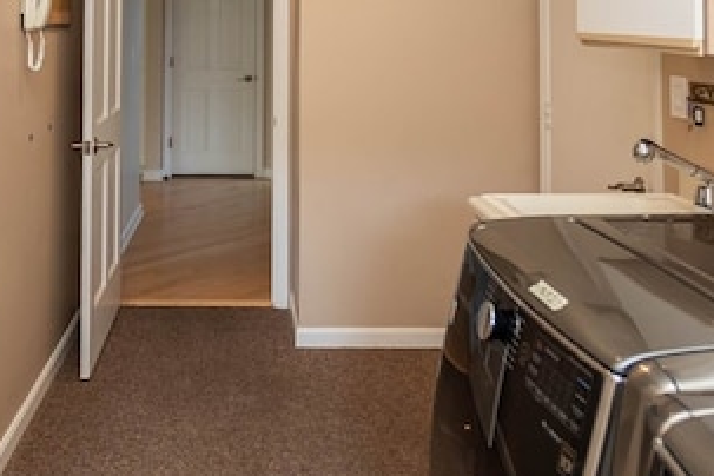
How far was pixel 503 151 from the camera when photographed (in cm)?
350

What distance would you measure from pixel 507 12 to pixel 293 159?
1254mm

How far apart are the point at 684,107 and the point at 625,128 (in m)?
0.40

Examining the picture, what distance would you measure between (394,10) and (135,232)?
314cm

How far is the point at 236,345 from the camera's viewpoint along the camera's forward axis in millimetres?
3581

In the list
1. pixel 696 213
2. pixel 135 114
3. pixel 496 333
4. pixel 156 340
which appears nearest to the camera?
pixel 496 333

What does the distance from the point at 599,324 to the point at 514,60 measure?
2.59m

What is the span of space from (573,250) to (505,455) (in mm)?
410

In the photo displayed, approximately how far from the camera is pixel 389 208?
353 cm

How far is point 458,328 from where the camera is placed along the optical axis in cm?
144

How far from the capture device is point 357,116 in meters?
3.46

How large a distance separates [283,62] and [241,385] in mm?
1613

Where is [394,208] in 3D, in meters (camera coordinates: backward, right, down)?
(-3.53, 0.16, -0.13)

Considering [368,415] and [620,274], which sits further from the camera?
[368,415]

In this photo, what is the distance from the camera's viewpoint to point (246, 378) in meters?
3.23

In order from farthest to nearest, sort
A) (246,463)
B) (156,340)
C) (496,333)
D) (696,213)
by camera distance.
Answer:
(156,340) → (246,463) → (696,213) → (496,333)

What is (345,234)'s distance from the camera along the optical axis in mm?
3560

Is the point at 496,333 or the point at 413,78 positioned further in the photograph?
the point at 413,78

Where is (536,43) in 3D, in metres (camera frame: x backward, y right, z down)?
(-3.41, 0.76, -0.84)

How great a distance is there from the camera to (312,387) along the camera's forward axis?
10.4ft

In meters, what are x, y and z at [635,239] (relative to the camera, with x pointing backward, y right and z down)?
(-1.49, 0.50, 0.00)

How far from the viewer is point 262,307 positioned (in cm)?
412

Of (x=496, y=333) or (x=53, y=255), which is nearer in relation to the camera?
(x=496, y=333)
